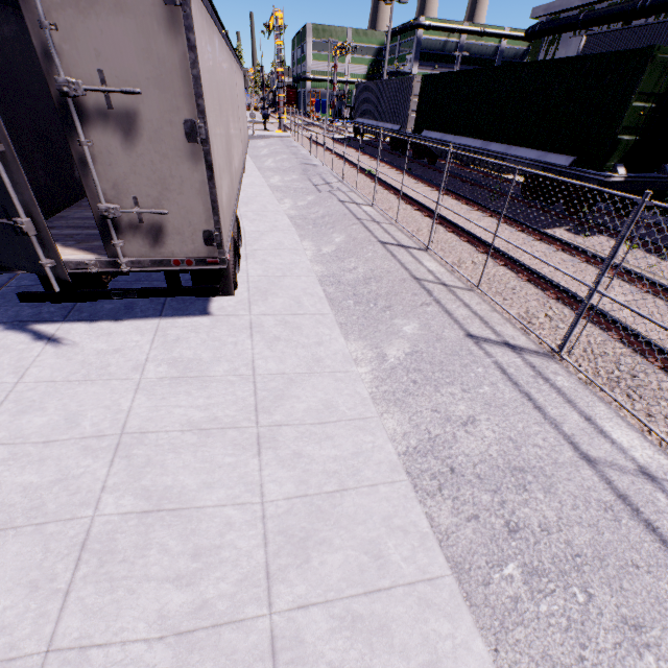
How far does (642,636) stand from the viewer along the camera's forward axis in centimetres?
222

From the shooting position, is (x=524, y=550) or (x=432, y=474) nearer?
(x=524, y=550)

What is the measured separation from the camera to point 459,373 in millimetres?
4355

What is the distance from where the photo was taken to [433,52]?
57.6 metres

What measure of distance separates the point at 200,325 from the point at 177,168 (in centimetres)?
200

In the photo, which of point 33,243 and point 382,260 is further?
point 382,260

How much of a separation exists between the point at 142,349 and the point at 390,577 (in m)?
3.69

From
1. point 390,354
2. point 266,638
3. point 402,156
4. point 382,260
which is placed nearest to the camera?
point 266,638

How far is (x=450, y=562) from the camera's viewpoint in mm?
2703

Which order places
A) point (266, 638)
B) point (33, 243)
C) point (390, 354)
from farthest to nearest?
point (390, 354) → point (33, 243) → point (266, 638)

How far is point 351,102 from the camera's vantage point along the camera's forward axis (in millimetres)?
67625

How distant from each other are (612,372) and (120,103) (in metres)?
6.39

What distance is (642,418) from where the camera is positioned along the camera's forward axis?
3762mm

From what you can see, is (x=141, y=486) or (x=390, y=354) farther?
(x=390, y=354)

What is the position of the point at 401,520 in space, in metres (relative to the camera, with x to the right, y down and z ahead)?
(0.53, 1.46, 2.61)

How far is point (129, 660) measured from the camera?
6.20 feet

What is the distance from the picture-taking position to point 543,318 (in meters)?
5.38

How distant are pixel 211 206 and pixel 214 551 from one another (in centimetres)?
340

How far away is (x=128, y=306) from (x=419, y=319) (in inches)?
176

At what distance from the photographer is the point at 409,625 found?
2080 millimetres

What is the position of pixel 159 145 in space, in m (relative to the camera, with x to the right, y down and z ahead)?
(-1.80, -1.94, 3.45)

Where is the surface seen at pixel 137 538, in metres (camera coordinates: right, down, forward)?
(-1.42, 1.47, 2.41)

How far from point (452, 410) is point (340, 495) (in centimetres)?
173
